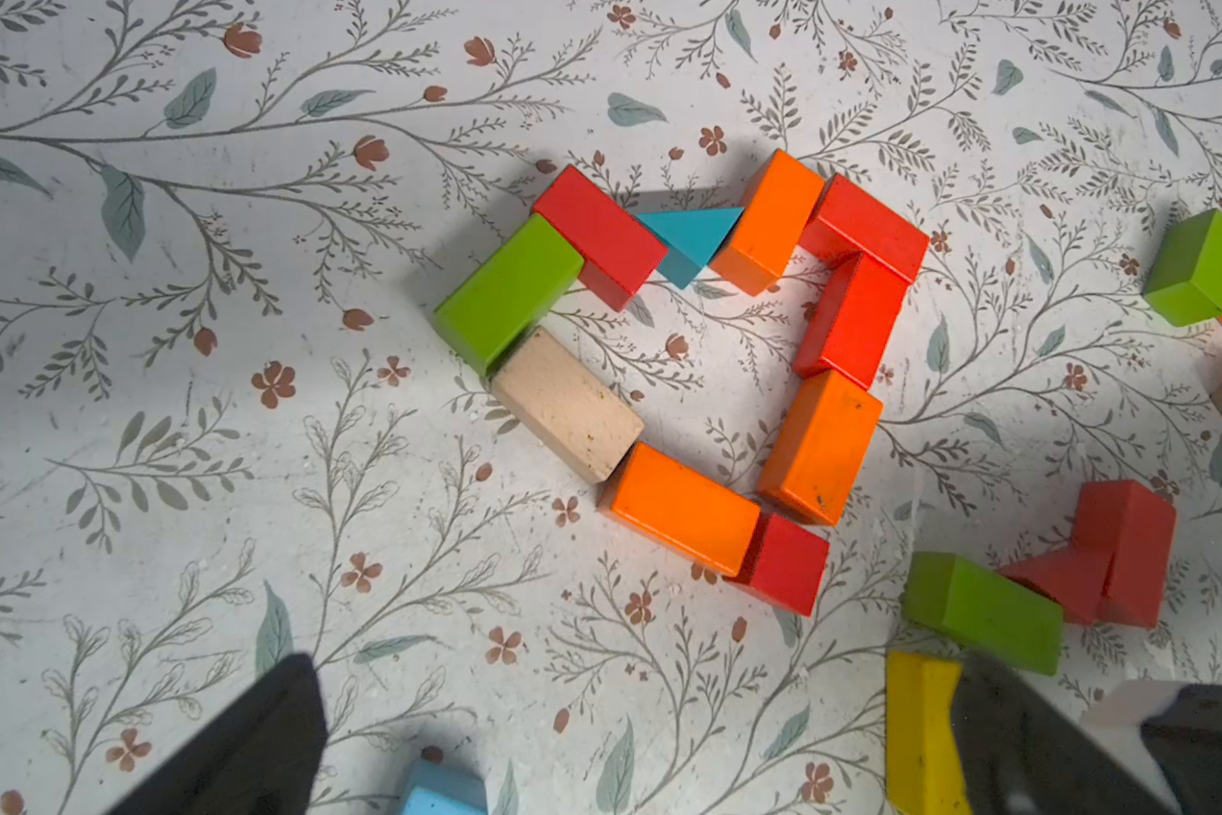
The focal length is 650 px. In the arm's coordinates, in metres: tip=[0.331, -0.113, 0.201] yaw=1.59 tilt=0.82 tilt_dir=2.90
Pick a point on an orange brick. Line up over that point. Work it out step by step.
Orange brick: at (811, 473)
Where the gripper would land: (518, 596)
Gap right in the picture ≈ 0.121 m
Gap up in the picture ≈ 0.046 m
Picture right, in the arm's axes = (cos(yaw), sin(yaw)) = (cos(1.59), sin(1.59)) = (-0.019, 1.000)
Picture up, in the arm's axes = (-sin(yaw), cos(yaw)) = (-1.000, -0.019)
Move = gap right × picture right + gap up × picture up = 0.121 × (-0.019, 1.000) + 0.046 × (-1.000, -0.019) = (-0.048, 0.120) m
New position = tip + move = (0.331, -0.113) + (-0.048, 0.120) = (0.283, 0.007) m
Distance to move = √((-0.048)² + 0.120²) = 0.129 m
Lined up before the move (within 0.02 m)? 0.129 ≥ 0.02, so no
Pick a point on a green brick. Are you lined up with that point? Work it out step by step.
Green brick: at (965, 601)
Where the gripper would land: (518, 596)
Gap right in the picture ≈ 0.192 m
Gap up in the picture ≈ -0.005 m
Picture right, in the arm's axes = (cos(yaw), sin(yaw)) = (cos(1.59), sin(1.59)) = (-0.019, 1.000)
Picture up, in the arm's axes = (-sin(yaw), cos(yaw)) = (-1.000, -0.019)
Move = gap right × picture right + gap up × picture up = 0.192 × (-0.019, 1.000) + (-0.005) × (-1.000, -0.019) = (0.001, 0.192) m
New position = tip + move = (0.331, -0.113) + (0.001, 0.192) = (0.332, 0.079) m
Distance to move = √(0.001² + 0.192²) = 0.192 m
Lined up (within 0.02 m)? 0.192 ≥ 0.02, so no
